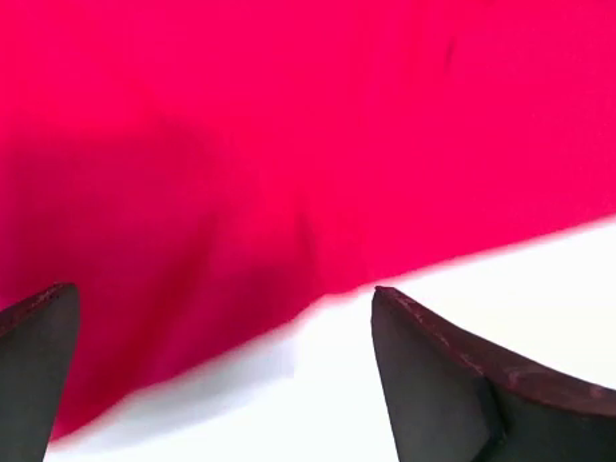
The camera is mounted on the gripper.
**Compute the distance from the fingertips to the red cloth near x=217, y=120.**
8.4 cm.

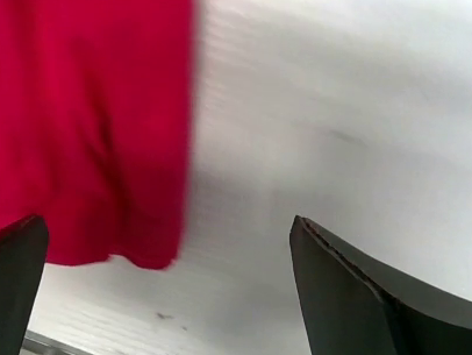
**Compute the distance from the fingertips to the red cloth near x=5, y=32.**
10.0 cm.

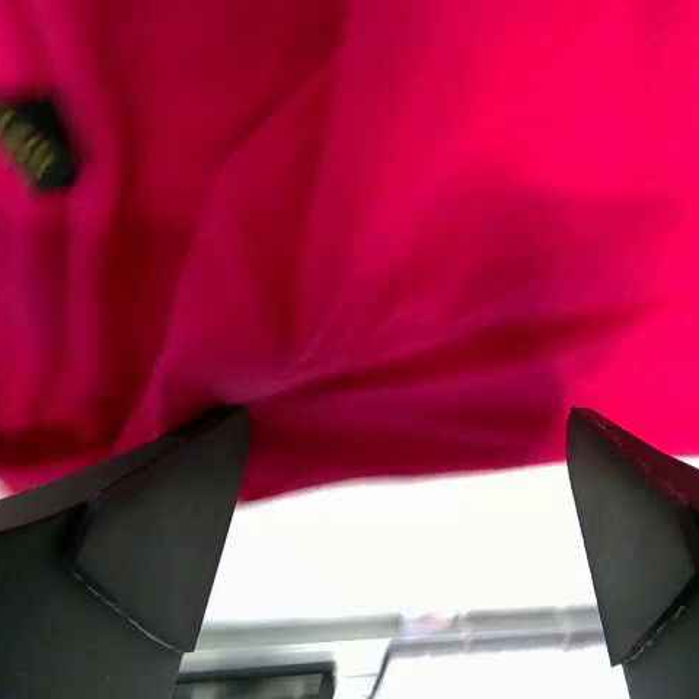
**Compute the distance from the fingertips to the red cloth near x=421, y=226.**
5.2 cm.

